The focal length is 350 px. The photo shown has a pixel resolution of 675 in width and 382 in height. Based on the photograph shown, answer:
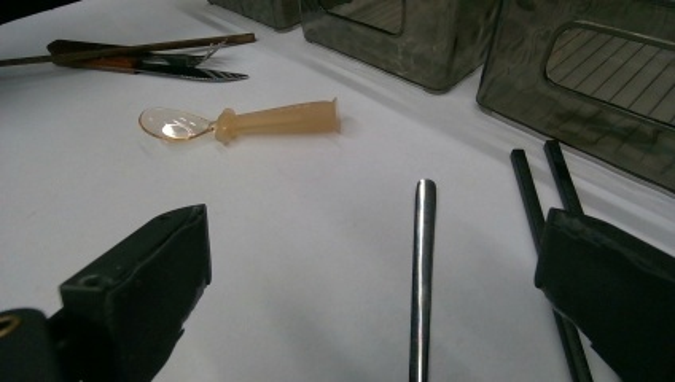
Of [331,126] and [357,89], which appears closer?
[331,126]

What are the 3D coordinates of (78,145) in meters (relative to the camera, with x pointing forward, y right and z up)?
(0.240, -0.181, 0.032)

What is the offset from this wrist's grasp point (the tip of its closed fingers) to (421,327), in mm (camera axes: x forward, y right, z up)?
(21, 24, -46)

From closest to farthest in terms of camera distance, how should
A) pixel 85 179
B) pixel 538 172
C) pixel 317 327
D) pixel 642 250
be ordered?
pixel 642 250 < pixel 317 327 < pixel 538 172 < pixel 85 179

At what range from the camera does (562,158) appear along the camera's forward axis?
179 millimetres

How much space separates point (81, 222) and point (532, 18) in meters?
0.257

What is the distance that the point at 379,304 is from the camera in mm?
141

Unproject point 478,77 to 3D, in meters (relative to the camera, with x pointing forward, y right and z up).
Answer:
(0.239, 0.098, 0.079)

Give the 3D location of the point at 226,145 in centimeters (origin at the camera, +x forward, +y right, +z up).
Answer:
(22.1, -7.1, 2.9)

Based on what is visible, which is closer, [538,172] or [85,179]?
[538,172]

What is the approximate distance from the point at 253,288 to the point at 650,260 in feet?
0.438

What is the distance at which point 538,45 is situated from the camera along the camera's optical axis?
16.8 centimetres

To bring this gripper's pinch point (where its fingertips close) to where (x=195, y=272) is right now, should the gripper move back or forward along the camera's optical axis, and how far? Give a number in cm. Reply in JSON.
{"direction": "back", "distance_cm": 3.6}

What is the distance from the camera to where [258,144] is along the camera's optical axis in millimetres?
219

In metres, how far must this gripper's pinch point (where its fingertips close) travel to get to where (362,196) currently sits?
0.069

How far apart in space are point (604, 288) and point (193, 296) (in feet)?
0.277

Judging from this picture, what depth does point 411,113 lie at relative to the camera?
0.221 meters

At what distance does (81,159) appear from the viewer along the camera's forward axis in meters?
0.229

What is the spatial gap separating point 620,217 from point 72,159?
316mm

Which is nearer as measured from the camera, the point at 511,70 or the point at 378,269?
the point at 378,269

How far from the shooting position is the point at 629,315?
0.208ft

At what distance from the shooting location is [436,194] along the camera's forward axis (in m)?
0.176

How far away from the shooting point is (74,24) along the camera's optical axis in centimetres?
40.0

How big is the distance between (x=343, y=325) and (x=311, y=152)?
0.349 ft

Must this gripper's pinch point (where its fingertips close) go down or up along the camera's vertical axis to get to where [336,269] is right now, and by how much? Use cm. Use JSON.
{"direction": "down", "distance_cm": 2.8}

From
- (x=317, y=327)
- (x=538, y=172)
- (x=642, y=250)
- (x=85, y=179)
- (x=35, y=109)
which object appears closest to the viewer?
(x=642, y=250)

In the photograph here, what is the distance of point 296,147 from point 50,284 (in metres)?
0.143
